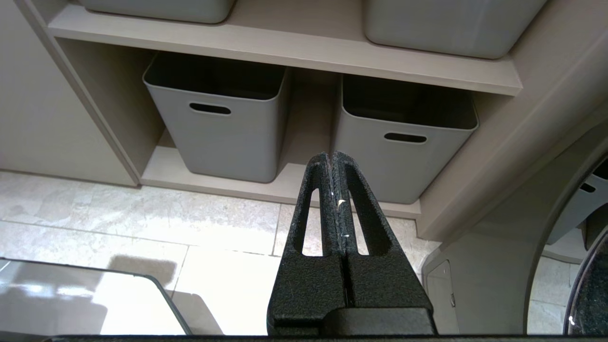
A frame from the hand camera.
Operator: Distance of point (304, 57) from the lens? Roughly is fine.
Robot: About 46 centimeters
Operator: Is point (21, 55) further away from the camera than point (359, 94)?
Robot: No
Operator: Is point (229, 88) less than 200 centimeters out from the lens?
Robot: Yes
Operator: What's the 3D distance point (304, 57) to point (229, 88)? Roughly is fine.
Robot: About 44 centimeters
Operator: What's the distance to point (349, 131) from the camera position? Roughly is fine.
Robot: About 58 centimeters
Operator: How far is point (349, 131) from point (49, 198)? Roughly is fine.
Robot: About 77 centimeters
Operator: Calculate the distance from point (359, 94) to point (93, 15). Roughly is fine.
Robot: About 60 centimeters
